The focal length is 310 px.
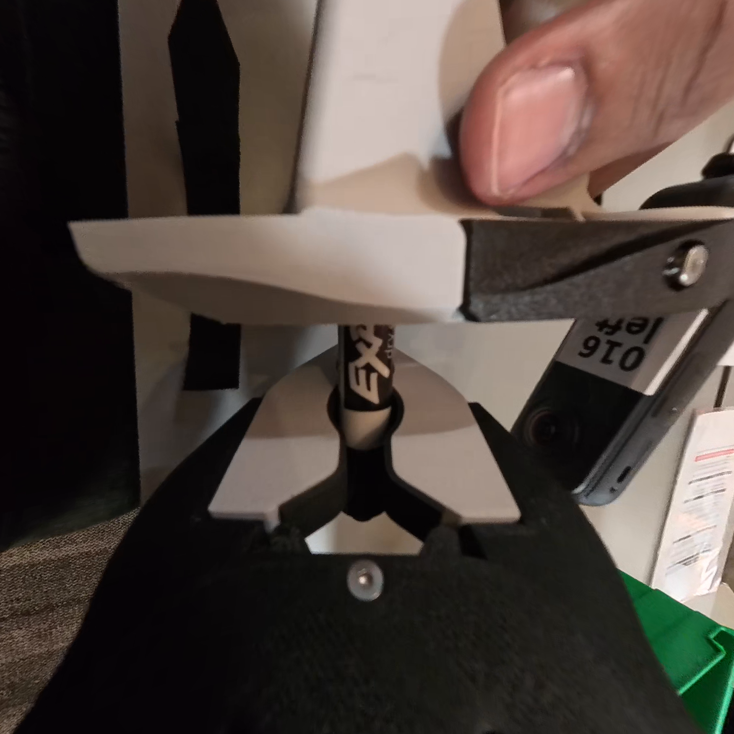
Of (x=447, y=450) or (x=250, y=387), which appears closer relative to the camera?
(x=447, y=450)

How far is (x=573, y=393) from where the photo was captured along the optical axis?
0.408 ft

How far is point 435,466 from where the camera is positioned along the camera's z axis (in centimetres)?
7.5

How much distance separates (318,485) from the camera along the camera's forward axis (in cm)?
7.0

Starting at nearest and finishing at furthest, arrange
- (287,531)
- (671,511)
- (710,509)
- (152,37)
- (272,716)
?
(272,716) → (287,531) → (152,37) → (671,511) → (710,509)

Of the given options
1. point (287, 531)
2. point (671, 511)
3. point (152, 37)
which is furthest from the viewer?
point (671, 511)

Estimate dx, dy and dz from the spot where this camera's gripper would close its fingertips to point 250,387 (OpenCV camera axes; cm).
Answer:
(-6.1, 1.8, 1.6)

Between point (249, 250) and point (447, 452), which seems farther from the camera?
point (447, 452)

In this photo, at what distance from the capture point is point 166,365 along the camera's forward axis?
0.145 m

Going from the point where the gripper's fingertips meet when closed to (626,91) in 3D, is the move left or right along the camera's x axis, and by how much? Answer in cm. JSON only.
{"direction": "right", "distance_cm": 3.9}

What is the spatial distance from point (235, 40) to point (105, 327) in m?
0.139

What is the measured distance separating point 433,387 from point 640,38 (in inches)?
3.21

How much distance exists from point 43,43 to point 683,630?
0.504 meters

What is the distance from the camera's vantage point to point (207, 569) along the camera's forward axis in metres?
0.055

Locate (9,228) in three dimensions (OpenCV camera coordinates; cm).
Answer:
(-14.1, -5.4, 12.1)

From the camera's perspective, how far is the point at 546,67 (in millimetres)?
40

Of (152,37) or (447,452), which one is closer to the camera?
(447,452)

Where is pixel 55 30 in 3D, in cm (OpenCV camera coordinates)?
(-11.6, -12.5, 11.5)

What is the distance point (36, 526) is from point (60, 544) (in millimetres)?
849

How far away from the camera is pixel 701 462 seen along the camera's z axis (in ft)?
1.273

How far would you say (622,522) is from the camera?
0.339m

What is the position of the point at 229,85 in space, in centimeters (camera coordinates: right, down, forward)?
(-4.9, -10.0, 11.0)

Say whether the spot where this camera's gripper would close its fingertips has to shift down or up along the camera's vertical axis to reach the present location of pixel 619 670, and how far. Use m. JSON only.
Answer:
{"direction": "down", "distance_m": 0.050}

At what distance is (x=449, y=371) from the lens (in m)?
0.211

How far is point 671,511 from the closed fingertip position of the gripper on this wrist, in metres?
0.476

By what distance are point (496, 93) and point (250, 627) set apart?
0.082 m

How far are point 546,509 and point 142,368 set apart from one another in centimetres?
16.3
